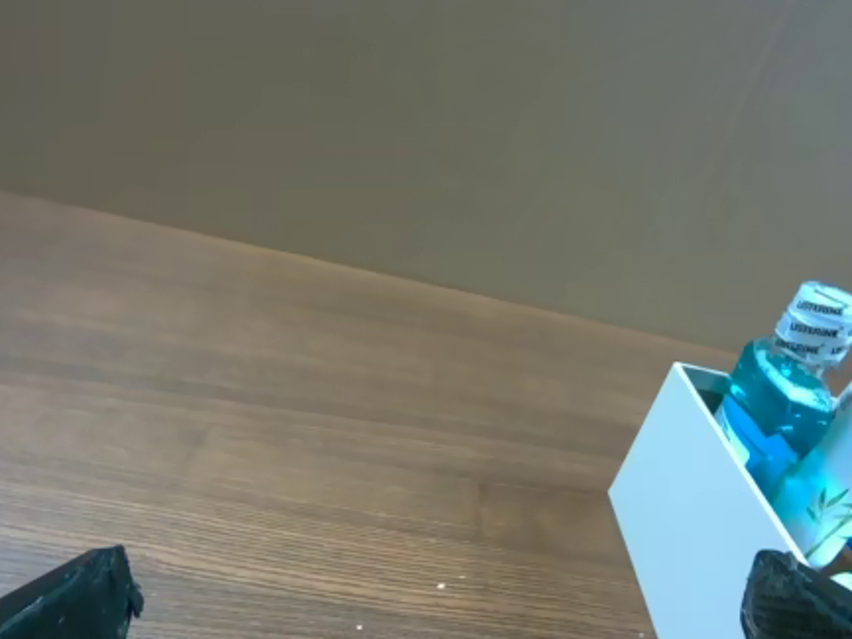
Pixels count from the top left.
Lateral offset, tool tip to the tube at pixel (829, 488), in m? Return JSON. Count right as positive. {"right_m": 0.195}
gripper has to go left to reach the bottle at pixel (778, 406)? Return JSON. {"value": false}
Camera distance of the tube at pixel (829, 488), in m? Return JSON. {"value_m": 0.316}
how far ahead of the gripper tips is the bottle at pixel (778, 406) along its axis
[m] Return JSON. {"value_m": 0.195}
